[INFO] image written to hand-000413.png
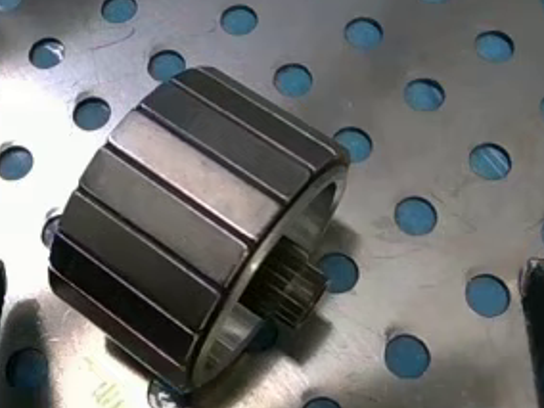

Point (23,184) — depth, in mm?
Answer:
113mm
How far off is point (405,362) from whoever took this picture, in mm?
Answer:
107mm
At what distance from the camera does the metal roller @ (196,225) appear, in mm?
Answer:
84mm
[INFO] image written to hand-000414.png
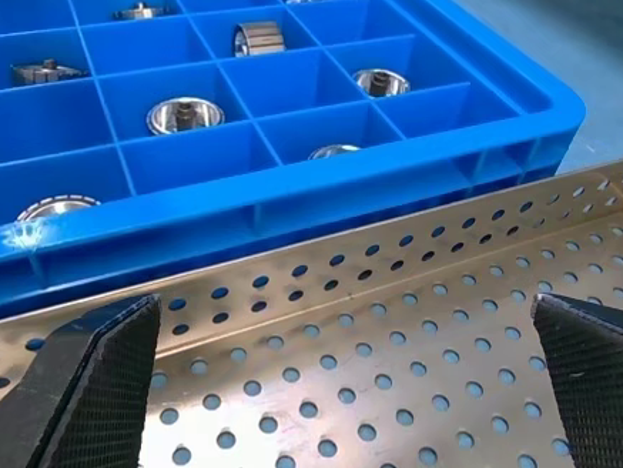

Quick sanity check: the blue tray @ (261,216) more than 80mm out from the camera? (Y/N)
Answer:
Y
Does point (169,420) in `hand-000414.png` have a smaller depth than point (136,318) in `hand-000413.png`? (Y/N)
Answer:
N
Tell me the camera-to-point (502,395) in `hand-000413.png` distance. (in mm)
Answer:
104mm
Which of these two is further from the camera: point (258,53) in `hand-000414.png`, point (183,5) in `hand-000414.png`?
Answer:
Point (183,5) in `hand-000414.png`
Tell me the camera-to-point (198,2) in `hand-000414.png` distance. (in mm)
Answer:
347mm
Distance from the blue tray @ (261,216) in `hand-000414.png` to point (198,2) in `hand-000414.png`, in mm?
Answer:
216mm
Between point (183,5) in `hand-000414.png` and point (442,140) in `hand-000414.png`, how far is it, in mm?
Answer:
213mm
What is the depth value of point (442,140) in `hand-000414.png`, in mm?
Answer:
210mm
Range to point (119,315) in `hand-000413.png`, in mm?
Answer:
87mm
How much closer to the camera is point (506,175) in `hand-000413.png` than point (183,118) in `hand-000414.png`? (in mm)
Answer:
129mm
